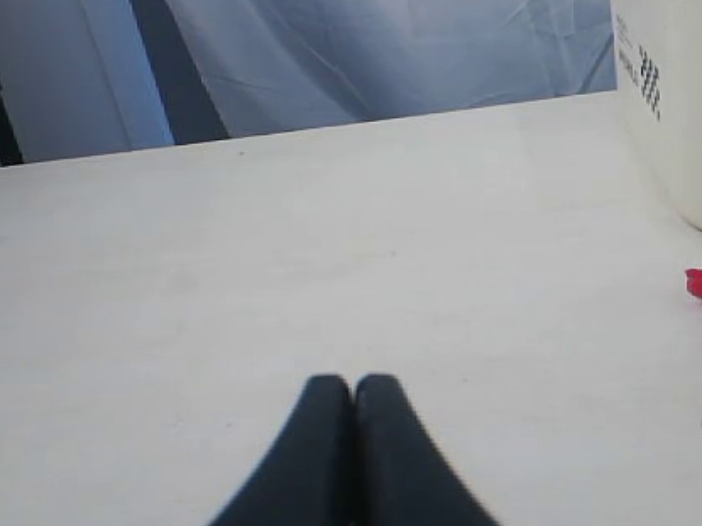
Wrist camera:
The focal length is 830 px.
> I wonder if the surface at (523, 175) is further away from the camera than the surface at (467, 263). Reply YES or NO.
YES
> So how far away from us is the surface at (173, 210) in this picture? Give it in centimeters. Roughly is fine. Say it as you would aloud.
sixty-two centimetres
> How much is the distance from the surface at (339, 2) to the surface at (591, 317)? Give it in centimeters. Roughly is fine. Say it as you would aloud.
fifty-two centimetres
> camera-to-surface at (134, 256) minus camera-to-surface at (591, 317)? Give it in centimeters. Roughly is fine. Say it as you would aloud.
fourteen centimetres
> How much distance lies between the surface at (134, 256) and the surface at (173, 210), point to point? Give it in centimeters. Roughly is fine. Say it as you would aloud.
six centimetres
